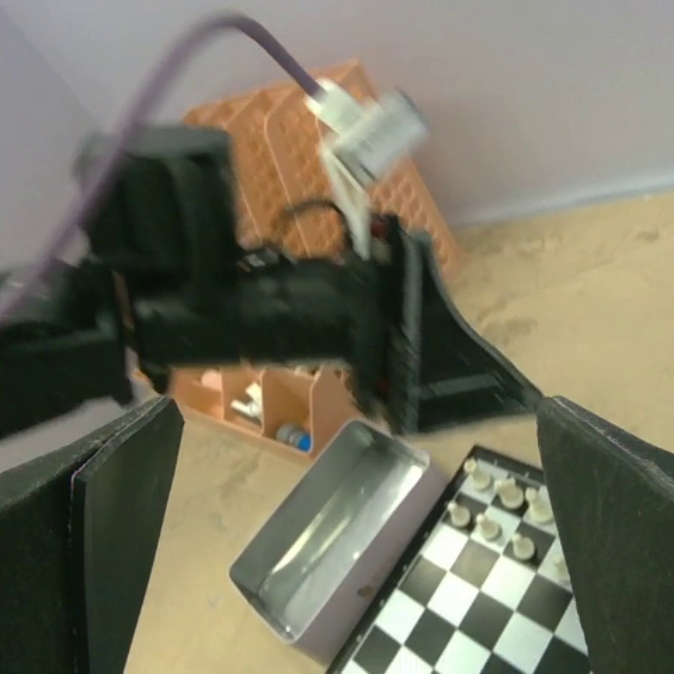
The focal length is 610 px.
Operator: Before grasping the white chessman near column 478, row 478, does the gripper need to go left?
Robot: Nope.
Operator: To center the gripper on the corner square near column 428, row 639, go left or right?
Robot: right
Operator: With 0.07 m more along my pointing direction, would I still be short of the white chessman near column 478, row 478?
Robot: Yep.
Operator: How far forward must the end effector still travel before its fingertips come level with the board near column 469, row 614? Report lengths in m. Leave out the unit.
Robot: 0.044
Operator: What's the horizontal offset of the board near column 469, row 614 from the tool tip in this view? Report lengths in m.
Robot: 0.080 right
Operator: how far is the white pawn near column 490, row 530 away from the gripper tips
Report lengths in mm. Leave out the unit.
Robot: 369
